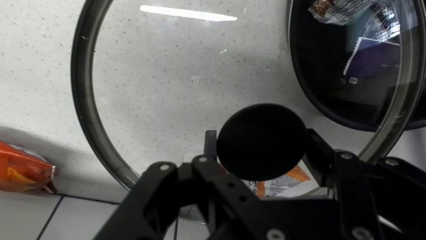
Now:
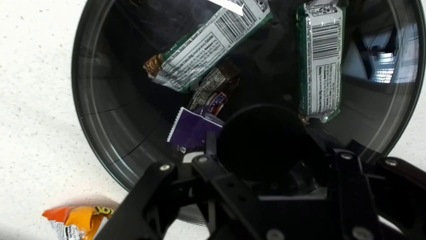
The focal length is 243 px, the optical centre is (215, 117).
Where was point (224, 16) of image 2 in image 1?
out of view
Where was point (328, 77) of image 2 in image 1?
out of view
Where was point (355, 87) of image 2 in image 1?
out of view
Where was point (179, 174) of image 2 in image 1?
on the gripper
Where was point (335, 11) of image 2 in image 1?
out of view
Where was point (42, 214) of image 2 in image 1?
hidden
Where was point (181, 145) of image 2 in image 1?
[354, 76]
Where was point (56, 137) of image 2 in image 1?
[222, 99]
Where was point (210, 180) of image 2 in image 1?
on the gripper
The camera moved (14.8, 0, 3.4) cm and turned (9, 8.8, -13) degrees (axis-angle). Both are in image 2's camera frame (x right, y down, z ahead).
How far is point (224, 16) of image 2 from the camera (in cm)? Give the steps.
Same point in image 1: out of view, so can't triangulate
Depth ~ 20.3 cm
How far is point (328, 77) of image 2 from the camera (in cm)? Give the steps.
Same point in image 1: out of view, so can't triangulate
Depth ~ 24.1 cm
